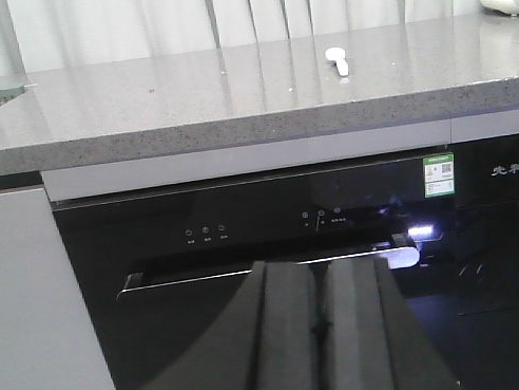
Any idea how wide the green-and-white sticker seen at (440,173) is?
a) 1.4 cm
b) 3.1 cm
c) 2.1 cm
d) 4.5 cm
d) 4.5 cm
In this picture, how far from the camera is the green-and-white sticker seen at (440,173)?
a) 157.1 cm
b) 78.0 cm
b) 78.0 cm
